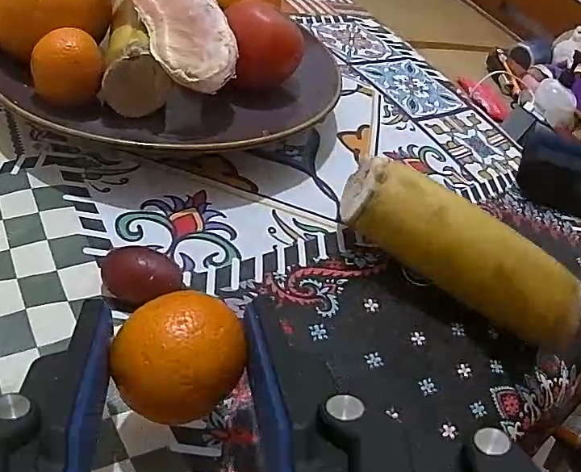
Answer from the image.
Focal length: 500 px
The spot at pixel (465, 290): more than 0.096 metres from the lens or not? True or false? true
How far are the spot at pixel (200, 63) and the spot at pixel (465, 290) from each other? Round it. 0.14 metres
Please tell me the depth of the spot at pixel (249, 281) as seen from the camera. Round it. 0.18 metres
